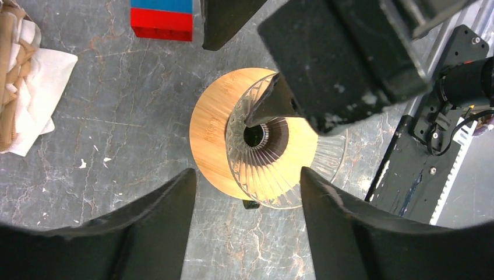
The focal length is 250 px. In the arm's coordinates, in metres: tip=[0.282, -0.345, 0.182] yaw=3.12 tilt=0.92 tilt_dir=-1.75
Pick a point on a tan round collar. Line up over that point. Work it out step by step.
Tan round collar: at (210, 135)
Spot straight below the gripper: (231, 163)
Offset right in the image ≈ -0.019 m
Offset up in the image ≈ 0.025 m
Image right, in the arm's axes = (cos(yaw), sin(yaw)) = (cos(3.12), sin(3.12)) = (-1.000, 0.022)
Image up, in the arm's axes = (-sin(yaw), cos(yaw)) = (-0.022, -1.000)
Move = offset right × image right + offset up × image up = -0.019 × (-1.000, 0.022) + 0.025 × (-0.022, -1.000) = (0.018, -0.025) m
Goal = tip + move = (0.282, -0.345) + (0.018, -0.025) = (0.300, -0.370) m
Distance to move = √(0.018² + (-0.025)²) = 0.031 m
Lined up before the move (within 0.02 m)? 0.031 ≥ 0.02, so no
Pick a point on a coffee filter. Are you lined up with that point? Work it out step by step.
Coffee filter: at (46, 81)
Spot straight below the gripper: (231, 163)
Offset right in the image ≈ -0.187 m
Offset up in the image ≈ 0.085 m
Image right, in the arm's axes = (cos(yaw), sin(yaw)) = (cos(3.12), sin(3.12)) = (-1.000, 0.022)
Image up, in the arm's axes = (-sin(yaw), cos(yaw)) = (-0.022, -1.000)
Move = offset right × image right + offset up × image up = -0.187 × (-1.000, 0.022) + 0.085 × (-0.022, -1.000) = (0.185, -0.089) m
Goal = tip + move = (0.282, -0.345) + (0.185, -0.089) = (0.467, -0.434) m
Distance to move = √(0.185² + (-0.089)²) = 0.205 m
Lined up (within 0.02 m)? 0.205 ≥ 0.02, so no
